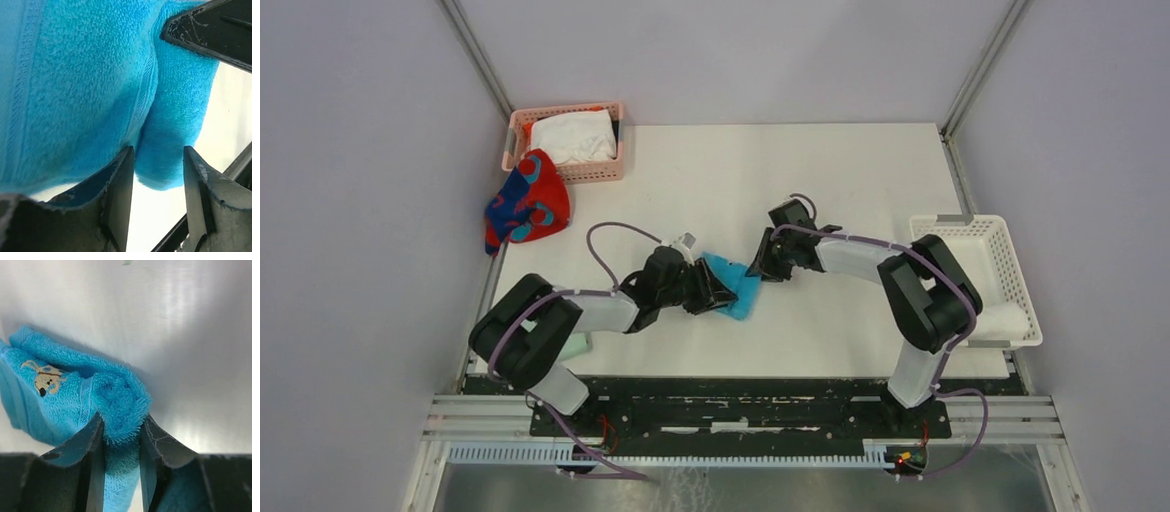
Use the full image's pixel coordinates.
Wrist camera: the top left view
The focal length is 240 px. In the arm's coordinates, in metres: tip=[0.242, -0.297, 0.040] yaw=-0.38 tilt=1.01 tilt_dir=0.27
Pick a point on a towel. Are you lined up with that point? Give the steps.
Towel: pixel (62, 82)
Going straight down, the gripper lands at: (137, 143)
Gap right in the image: about -0.047 m
Gap up in the image: about 0.048 m
Image right, in the arm's axes = (cos(yaw), sin(yaw)) = (cos(-0.38), sin(-0.38)) = (0.929, -0.371)
Image up, in the arm's axes = (-sin(yaw), cos(yaw)) = (0.371, 0.929)
Move = gap right * image right + gap up * image up = -0.047 * (0.929, -0.371) + 0.048 * (0.371, 0.929) = (-0.026, 0.062) m
Goal = tip + move = (0.242, -0.297) + (-0.026, 0.062) = (0.216, -0.235) m
Length of the move = sqrt((-0.026)^2 + 0.062^2) = 0.067 m
Lined up (within 0.02 m)? 0.067 >= 0.02, so no
